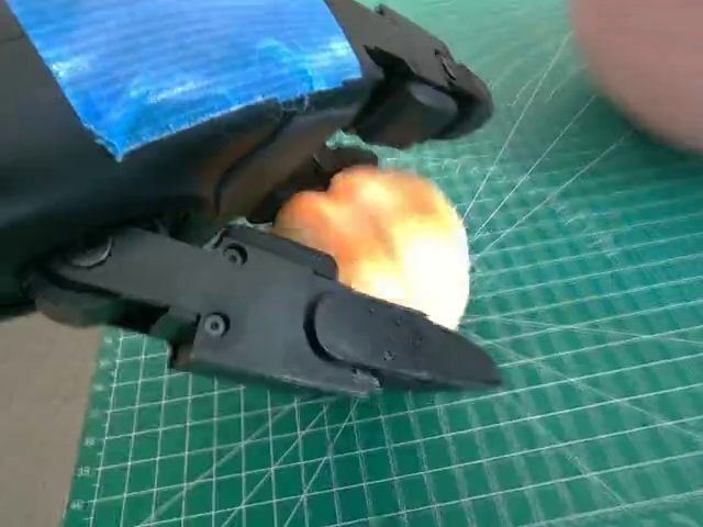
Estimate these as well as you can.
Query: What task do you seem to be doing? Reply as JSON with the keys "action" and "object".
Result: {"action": "grasping", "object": "rounded orange and pale yellow item"}
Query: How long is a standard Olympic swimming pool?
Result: A standard Olympic swimming pool is 50 metres long.
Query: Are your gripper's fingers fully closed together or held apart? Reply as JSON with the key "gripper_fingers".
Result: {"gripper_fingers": "held apart"}
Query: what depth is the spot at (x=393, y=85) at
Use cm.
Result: 10.8 cm
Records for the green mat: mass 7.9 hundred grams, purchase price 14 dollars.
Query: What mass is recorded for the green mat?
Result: The green mat's recorded mass is 7.9 hundred grams.
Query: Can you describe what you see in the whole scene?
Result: A black gripper with a strip of blue tape on it is around a rounded, brightly lit orange and pale yellow object. Below is a green mat printed with a grid of white lines, with a brownish surface showing at the lower left. A blurry, smooth pink shape is partly in view at the upper right.
